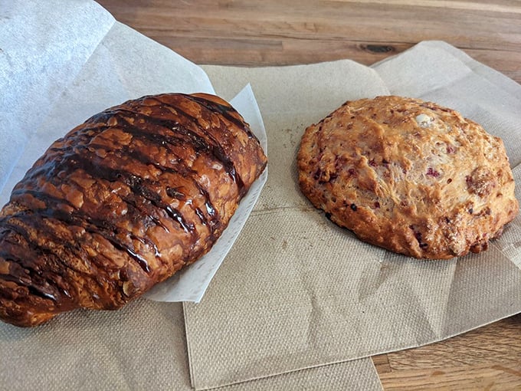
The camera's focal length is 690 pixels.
Q: What is the depth value of the round scone at (409, 177)?
[A] 0.18 m [B] 0.32 m
A: [B] 0.32 m
Q: Of the two, the spot at pixel (150, 314) and the spot at pixel (252, 111), which is closest to the camera?
[A] the spot at pixel (150, 314) [B] the spot at pixel (252, 111)
A: [A] the spot at pixel (150, 314)
Q: What's the z-distance of the spot at pixel (156, 215) from the camera?
[A] 0.44 m [B] 0.28 m
A: [B] 0.28 m
Q: Estimate the distance between the camera and the spot at pixel (407, 170).
[A] 0.17 m [B] 0.32 m [C] 0.61 m [D] 0.09 m
A: [B] 0.32 m
